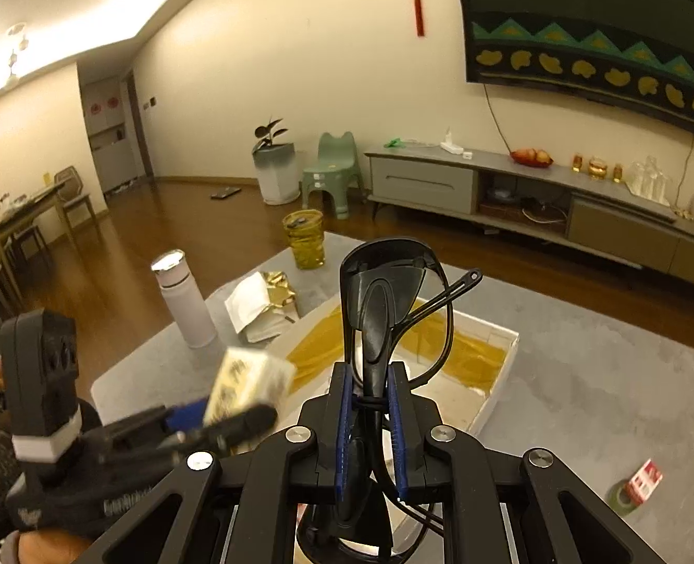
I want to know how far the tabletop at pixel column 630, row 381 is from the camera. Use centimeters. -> 33.4 cm
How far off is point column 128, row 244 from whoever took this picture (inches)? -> 92.9 in
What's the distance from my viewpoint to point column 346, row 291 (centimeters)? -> 14.3 cm
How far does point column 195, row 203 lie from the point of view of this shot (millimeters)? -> 2873 mm
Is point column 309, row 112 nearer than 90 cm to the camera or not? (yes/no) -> no
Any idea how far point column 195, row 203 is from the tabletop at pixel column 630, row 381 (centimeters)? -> 332.4 cm
